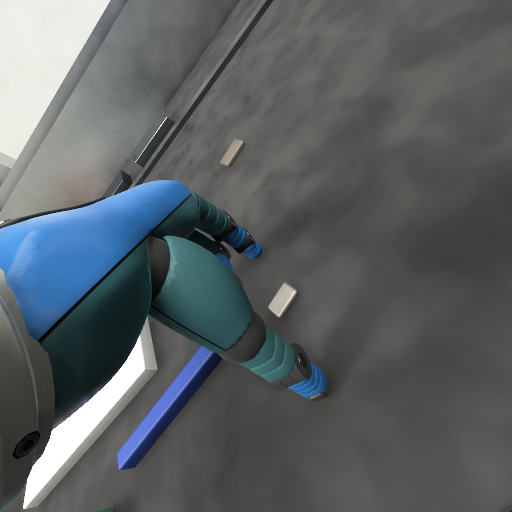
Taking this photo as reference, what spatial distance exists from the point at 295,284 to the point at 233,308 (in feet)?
0.302

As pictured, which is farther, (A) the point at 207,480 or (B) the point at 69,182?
(B) the point at 69,182

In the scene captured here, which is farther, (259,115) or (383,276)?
(259,115)

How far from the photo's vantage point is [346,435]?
126 millimetres

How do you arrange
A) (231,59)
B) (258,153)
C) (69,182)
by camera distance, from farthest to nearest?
(69,182) > (231,59) > (258,153)

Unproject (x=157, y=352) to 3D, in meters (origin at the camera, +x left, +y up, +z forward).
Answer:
(0.093, -0.092, 0.250)

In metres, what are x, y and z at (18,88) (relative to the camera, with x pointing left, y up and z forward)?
(2.942, 2.075, 3.260)

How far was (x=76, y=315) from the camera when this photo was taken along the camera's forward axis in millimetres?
54

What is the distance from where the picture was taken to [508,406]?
0.097 m

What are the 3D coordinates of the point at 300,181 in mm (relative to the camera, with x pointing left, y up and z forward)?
(-36, 61, 214)

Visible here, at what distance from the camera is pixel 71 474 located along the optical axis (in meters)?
0.264

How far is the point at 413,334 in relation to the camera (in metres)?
0.125

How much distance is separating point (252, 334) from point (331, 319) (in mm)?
69

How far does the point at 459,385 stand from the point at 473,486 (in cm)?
3.3

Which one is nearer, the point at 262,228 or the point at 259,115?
the point at 262,228

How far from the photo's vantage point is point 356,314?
145mm

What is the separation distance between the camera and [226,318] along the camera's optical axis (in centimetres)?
9.2

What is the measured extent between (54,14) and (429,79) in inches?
182.63

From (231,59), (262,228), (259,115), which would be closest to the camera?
(262,228)

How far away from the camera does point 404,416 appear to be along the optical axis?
11.5cm

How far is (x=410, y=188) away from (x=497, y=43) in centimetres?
9.8

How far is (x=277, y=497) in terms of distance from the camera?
0.444 ft

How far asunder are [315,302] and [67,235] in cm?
13.5
